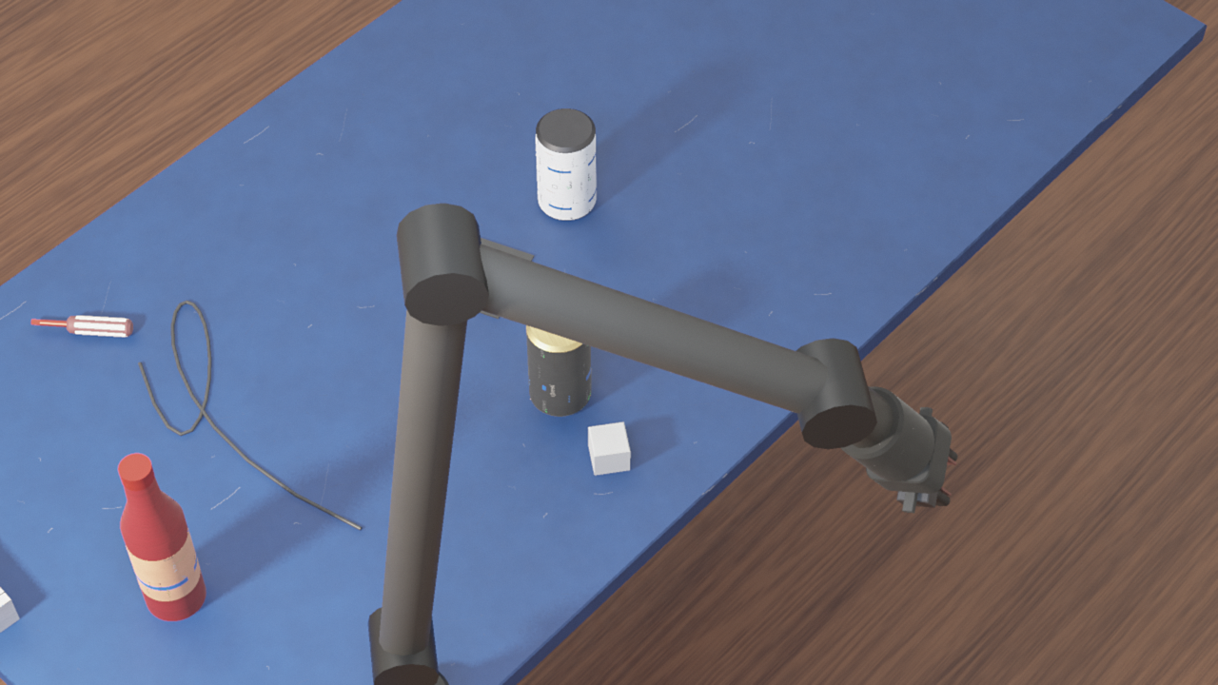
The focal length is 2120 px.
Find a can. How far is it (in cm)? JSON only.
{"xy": [566, 164], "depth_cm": 231.5}
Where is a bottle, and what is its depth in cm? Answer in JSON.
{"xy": [159, 544], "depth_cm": 197.7}
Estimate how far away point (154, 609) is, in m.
2.08
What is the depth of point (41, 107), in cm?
342.4
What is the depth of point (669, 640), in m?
2.84
